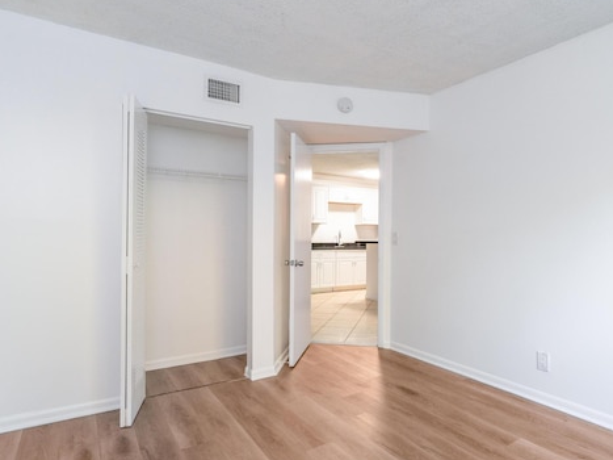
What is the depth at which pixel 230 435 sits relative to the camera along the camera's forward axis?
2.15 m

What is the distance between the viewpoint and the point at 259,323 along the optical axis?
3.02 metres

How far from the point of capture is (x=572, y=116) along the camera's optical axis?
227 cm

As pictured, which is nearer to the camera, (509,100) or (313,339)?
(509,100)

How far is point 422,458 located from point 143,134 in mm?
2579

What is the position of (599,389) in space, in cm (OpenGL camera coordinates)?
(182, -99, -208)

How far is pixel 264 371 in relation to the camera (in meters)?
3.01

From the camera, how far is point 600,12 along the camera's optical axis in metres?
1.99

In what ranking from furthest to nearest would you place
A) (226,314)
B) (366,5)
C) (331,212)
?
1. (331,212)
2. (226,314)
3. (366,5)

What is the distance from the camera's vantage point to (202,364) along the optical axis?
335cm

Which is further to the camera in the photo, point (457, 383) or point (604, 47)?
point (457, 383)

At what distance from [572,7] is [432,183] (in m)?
1.62

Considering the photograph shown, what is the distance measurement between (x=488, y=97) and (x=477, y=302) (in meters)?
1.64

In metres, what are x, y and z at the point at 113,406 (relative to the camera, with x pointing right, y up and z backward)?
(-1.25, -1.17, -2.55)

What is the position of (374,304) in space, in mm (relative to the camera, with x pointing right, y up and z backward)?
(1146, -1231, -5995)

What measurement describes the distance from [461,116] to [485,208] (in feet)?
2.74

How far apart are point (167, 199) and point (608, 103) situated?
3283 millimetres

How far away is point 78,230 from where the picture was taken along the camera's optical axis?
251 centimetres

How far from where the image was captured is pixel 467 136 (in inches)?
118

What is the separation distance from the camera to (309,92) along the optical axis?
3.17 m

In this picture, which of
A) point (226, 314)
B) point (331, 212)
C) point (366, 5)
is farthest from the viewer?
point (331, 212)

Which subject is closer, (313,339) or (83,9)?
(83,9)

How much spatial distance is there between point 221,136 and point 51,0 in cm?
145
